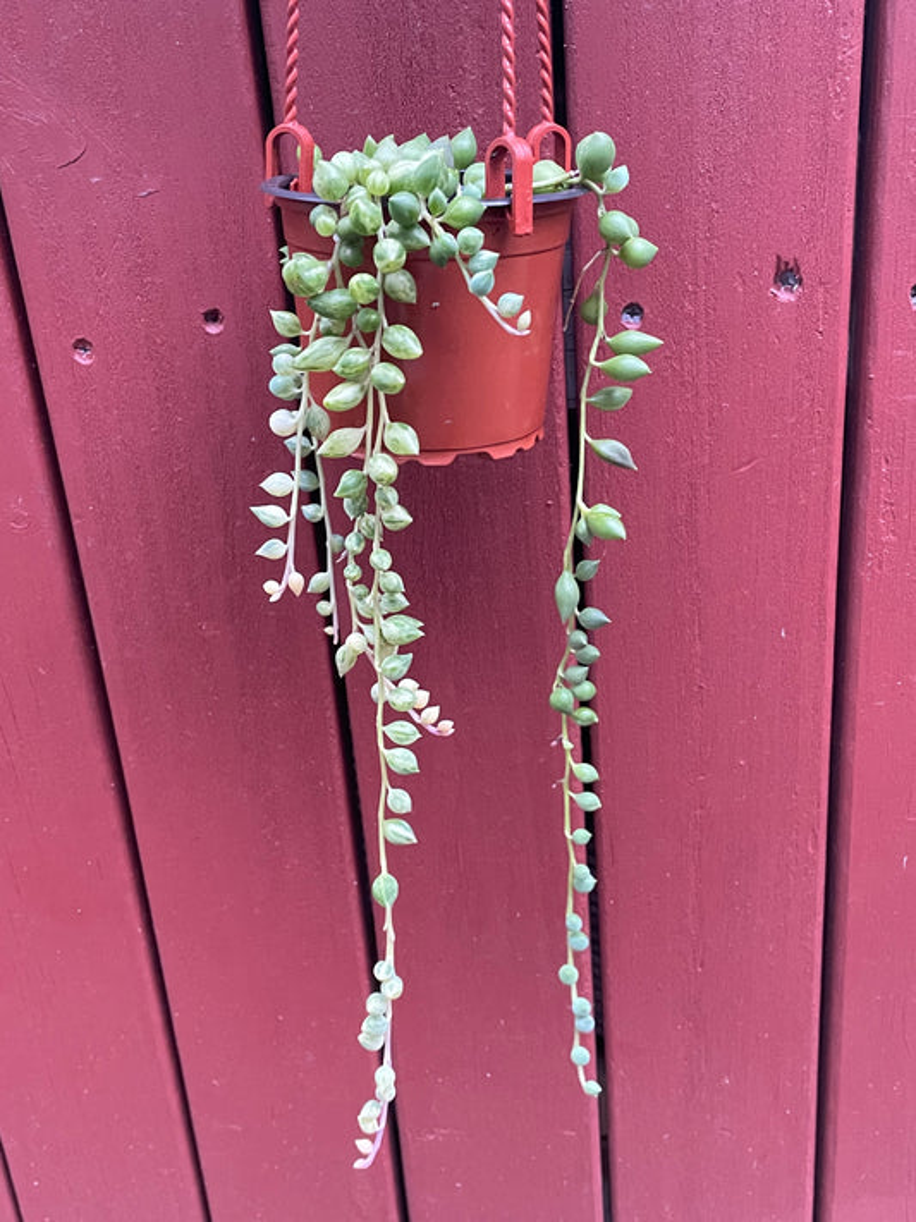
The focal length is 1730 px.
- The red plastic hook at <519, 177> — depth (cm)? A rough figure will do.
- around 56 cm
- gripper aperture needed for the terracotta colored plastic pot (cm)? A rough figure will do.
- around 9 cm
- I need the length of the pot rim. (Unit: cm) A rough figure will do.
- around 11 cm
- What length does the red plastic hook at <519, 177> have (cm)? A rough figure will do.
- around 3 cm
